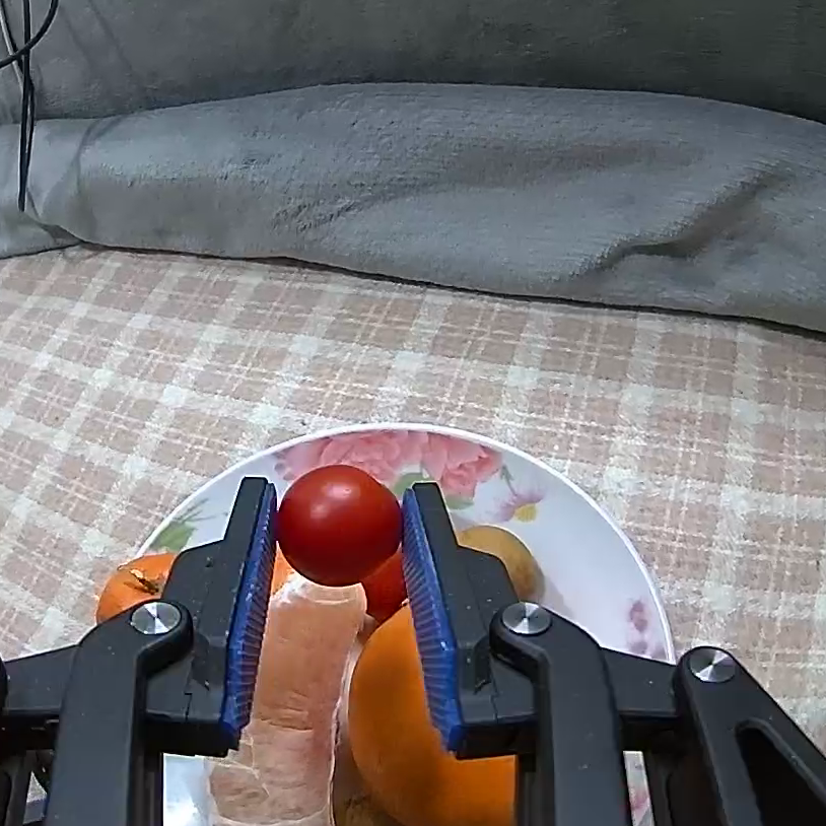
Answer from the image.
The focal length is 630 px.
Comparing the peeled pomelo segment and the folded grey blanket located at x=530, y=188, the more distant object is the folded grey blanket.
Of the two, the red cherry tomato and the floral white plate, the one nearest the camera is the red cherry tomato.
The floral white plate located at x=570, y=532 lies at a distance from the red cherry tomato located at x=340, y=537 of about 9 cm.
